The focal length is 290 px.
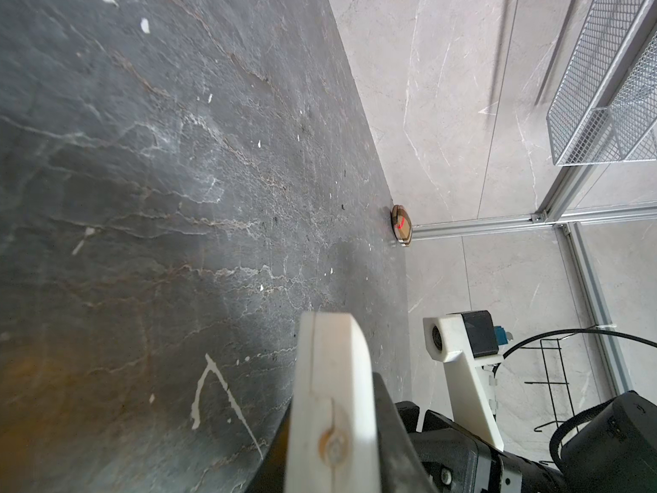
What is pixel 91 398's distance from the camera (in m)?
0.086

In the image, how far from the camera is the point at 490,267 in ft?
2.768

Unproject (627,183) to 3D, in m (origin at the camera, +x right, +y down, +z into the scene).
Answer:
(0.730, -0.144, 0.652)

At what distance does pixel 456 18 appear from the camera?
1.184 ft

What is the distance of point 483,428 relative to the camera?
0.649 ft

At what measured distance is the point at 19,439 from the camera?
7.2 cm

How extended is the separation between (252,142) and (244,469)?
0.512 feet

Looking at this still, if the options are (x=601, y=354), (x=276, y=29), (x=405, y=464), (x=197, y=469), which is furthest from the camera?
(x=601, y=354)

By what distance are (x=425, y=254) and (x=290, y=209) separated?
0.803 metres

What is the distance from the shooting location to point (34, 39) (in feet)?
0.251

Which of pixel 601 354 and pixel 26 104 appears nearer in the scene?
pixel 26 104

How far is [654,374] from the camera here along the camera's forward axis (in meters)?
0.638

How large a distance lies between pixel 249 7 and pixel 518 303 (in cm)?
89.8

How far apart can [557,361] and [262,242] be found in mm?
871

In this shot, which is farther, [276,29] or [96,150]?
[276,29]

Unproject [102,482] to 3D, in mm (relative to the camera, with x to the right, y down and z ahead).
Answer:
(-64, 62, 87)

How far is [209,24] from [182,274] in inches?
4.49

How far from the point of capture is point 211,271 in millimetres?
130

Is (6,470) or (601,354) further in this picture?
(601,354)

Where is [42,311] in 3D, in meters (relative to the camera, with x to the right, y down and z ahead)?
(-0.072, 0.015, 0.076)

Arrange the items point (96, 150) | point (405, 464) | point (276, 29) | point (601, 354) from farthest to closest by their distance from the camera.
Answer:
point (601, 354), point (276, 29), point (96, 150), point (405, 464)

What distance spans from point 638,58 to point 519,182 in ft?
1.109

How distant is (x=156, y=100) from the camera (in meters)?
0.109
